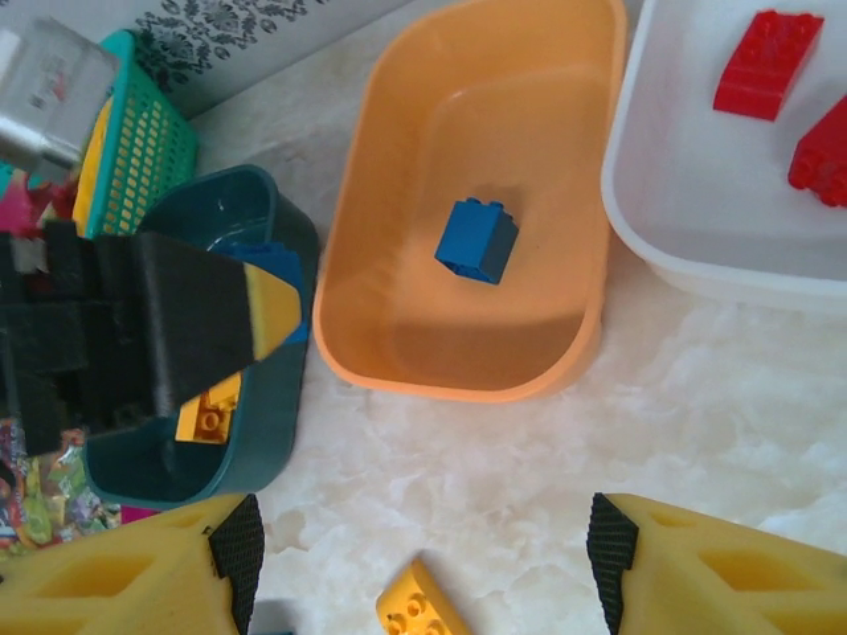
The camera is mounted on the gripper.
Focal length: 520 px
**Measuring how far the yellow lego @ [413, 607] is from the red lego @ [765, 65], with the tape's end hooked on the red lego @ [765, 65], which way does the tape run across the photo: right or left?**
left

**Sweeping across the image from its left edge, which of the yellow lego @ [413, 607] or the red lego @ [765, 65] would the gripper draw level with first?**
the yellow lego

